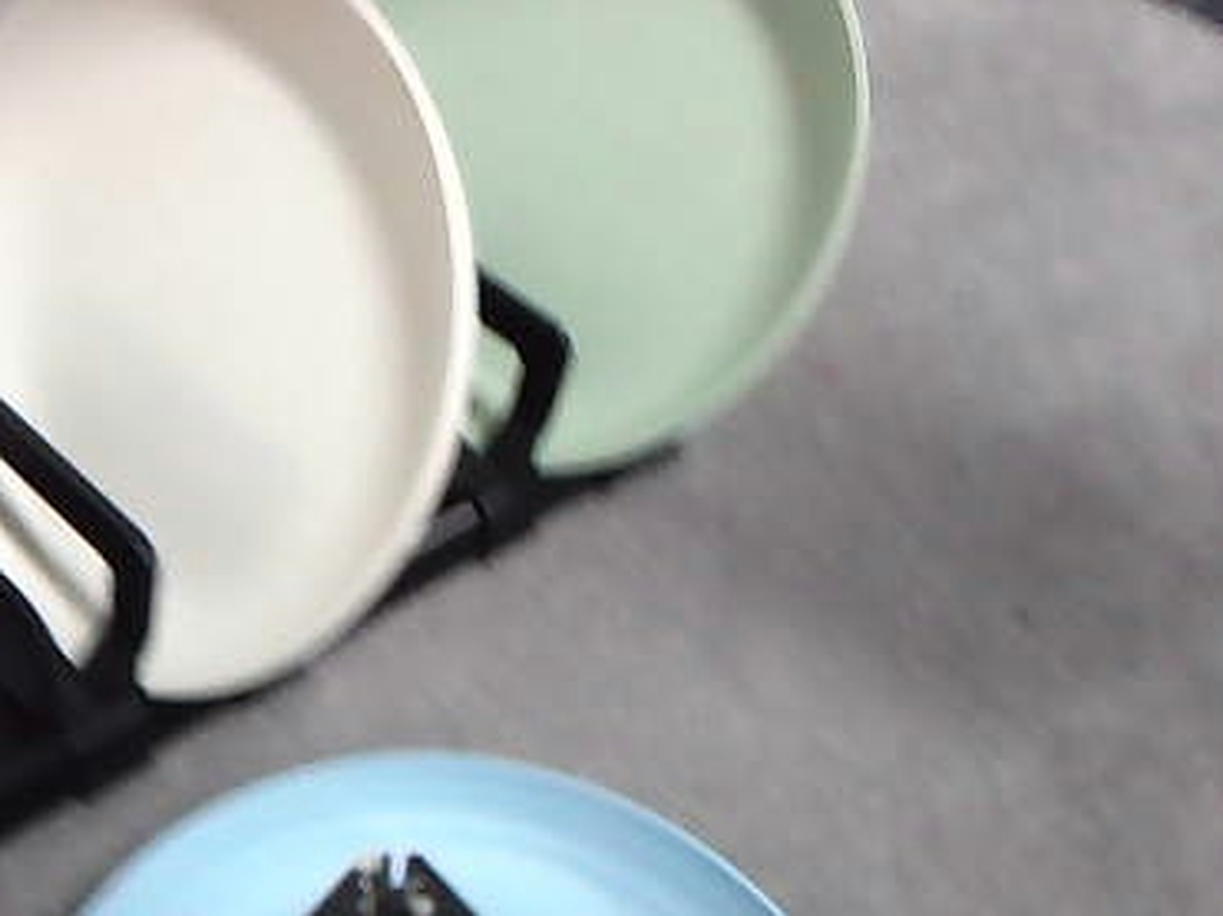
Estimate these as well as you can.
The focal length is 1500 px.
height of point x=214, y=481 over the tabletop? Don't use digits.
six centimetres
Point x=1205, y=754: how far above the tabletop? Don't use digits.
zero centimetres
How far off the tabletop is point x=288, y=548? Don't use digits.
six centimetres
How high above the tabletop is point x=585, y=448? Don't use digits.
three centimetres
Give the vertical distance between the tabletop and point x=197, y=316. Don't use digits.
nine centimetres
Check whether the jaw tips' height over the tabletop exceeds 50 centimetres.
nope
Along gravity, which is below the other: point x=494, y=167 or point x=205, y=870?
point x=205, y=870
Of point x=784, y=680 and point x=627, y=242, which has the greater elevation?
point x=627, y=242
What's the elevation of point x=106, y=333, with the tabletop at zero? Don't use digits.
seven centimetres
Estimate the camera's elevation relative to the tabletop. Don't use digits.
thirty-four centimetres
